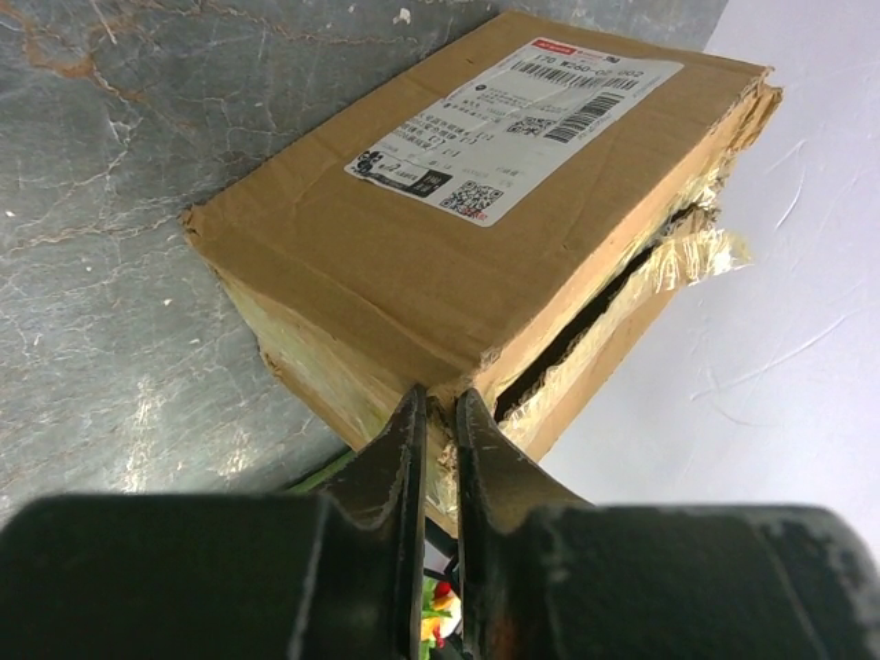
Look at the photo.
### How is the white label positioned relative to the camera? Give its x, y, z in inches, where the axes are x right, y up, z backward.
(0.3, 2.5, -7.6)

